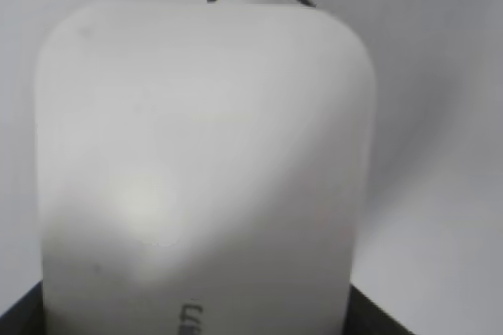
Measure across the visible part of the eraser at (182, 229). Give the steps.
True span: about 6.0 cm
Endpoints: (40, 229), (355, 229)
Span in the image = 355 - 40 = 315 px
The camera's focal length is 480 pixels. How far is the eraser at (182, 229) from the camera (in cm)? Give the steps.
Distance = focal length * true span / span in the image = 480 * 6.0 / 315 = 9.1 cm
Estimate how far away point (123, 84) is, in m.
0.09
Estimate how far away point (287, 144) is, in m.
0.09
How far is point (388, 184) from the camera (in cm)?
21.6
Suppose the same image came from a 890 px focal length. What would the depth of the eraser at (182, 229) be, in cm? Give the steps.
Distance = focal length * true span / span in the image = 890 * 6.0 / 315 = 17.0 cm
